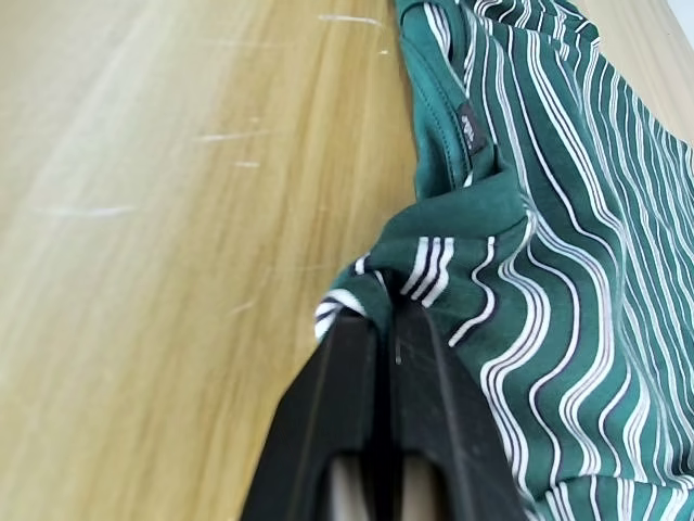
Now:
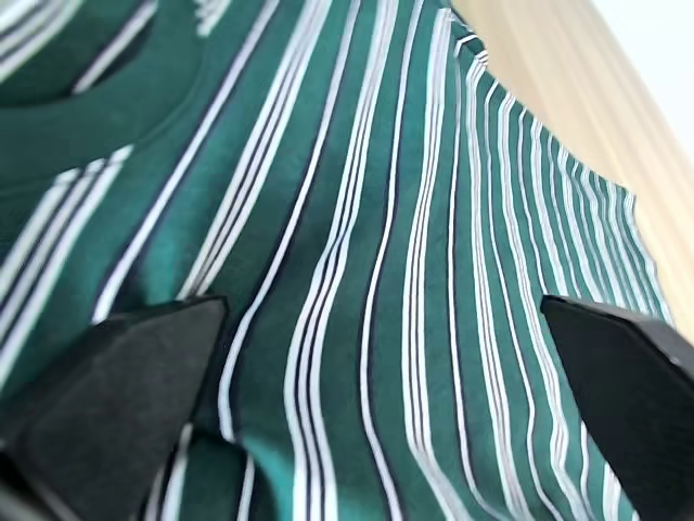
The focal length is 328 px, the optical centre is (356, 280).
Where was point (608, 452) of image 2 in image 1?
on the gripper
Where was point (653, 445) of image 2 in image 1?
on the gripper
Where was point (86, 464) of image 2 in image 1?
on the gripper
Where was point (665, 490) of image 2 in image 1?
on the gripper
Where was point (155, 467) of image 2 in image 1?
on the gripper
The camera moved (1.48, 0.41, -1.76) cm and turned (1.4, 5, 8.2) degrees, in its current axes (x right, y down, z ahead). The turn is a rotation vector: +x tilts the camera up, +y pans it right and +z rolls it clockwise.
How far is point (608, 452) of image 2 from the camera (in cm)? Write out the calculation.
In image 1: it moves with the camera, so can't triangulate
Depth: about 6.9 cm
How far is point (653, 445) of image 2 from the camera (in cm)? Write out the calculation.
In image 1: it moves with the camera, so can't triangulate
Depth: about 5.8 cm
